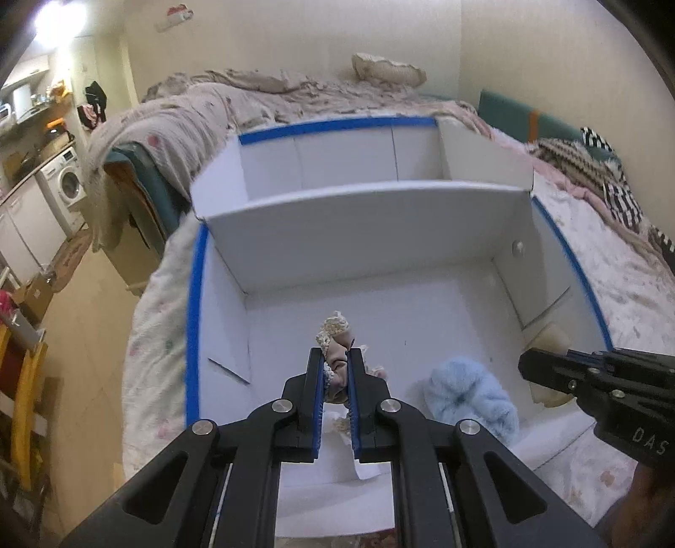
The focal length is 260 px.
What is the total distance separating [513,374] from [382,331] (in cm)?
16.6

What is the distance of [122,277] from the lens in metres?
0.78

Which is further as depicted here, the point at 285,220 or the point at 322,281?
the point at 322,281

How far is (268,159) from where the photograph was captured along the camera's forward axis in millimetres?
372

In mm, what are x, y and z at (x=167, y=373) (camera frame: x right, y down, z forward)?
(-198, 102, 249)

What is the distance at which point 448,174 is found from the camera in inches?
15.45

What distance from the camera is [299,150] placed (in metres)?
0.37

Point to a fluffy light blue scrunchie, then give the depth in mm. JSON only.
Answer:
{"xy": [468, 396], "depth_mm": 185}

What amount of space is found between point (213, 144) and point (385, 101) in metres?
0.99

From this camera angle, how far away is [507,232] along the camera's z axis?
0.872 ft

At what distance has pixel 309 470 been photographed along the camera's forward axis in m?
0.20

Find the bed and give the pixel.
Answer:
(612, 287)

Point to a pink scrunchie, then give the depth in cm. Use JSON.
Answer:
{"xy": [338, 358], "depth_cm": 11.4}

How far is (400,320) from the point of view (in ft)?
0.90

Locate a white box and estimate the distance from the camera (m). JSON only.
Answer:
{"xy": [422, 219], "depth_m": 0.237}

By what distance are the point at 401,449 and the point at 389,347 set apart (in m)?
0.20

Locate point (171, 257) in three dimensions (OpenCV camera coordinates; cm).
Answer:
(-25.6, -4.6, 34.9)

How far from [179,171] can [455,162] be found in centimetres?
51.3

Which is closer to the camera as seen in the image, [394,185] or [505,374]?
[394,185]

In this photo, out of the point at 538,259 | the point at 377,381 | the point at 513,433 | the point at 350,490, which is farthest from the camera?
the point at 538,259

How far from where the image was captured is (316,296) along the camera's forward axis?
29.4 centimetres
